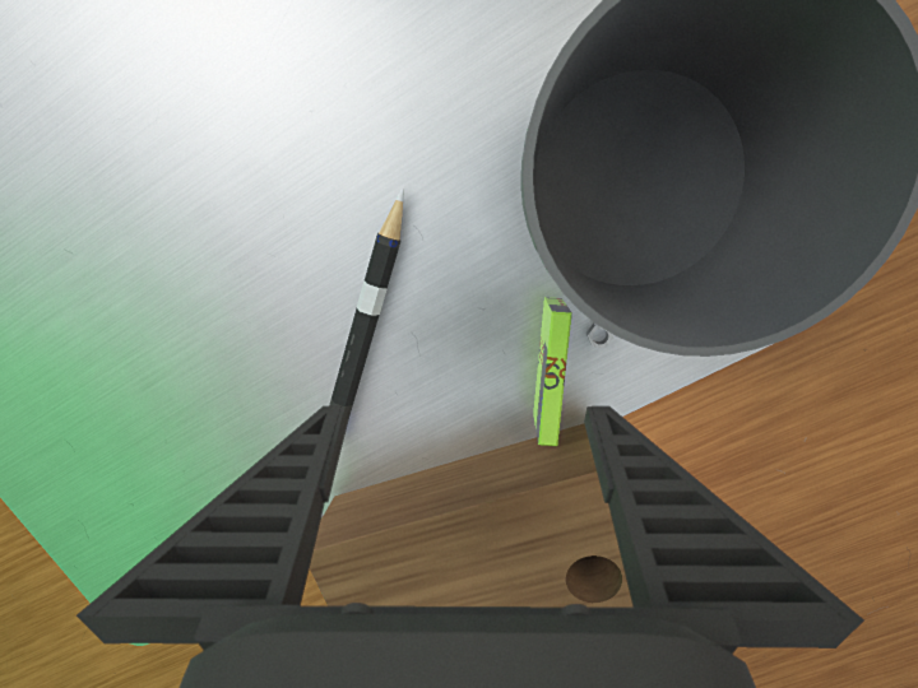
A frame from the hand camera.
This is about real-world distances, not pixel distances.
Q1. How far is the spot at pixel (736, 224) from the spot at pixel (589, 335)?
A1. 7.1 cm.

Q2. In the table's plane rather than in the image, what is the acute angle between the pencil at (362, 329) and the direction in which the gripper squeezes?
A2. 71 degrees.

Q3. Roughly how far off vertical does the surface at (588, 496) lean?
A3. 90 degrees.

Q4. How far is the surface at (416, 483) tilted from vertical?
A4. 0 degrees.

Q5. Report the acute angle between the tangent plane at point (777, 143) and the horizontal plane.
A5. 84 degrees.

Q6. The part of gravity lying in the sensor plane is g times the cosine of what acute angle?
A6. 74 degrees.

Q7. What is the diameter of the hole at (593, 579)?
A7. 2.3 cm.

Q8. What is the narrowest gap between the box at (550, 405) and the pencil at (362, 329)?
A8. 6.6 cm.

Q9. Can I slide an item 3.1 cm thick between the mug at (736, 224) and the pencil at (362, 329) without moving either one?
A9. Yes.

